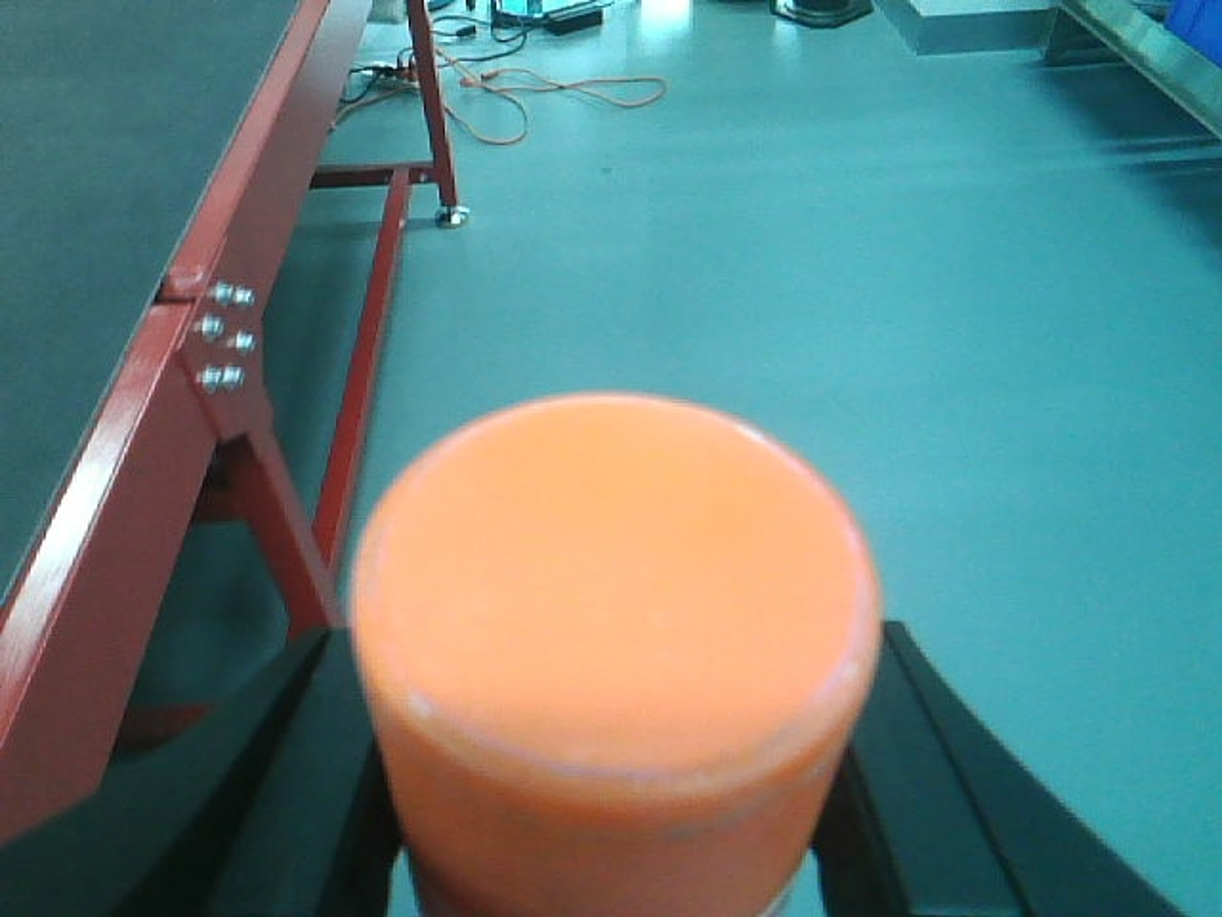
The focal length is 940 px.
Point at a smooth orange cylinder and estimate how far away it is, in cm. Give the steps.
Location: (615, 575)
Opposite edges: (356, 655), (879, 655)
Apparent size = 879 − 356 = 523 px
Physical size ≈ 4.6 cm
Distance = focal length × physical size ÷ apparent size = 940 × 4.6 ÷ 523 = 8.3 cm
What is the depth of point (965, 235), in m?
2.02
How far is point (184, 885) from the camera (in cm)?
7.8
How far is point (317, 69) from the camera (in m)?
1.05
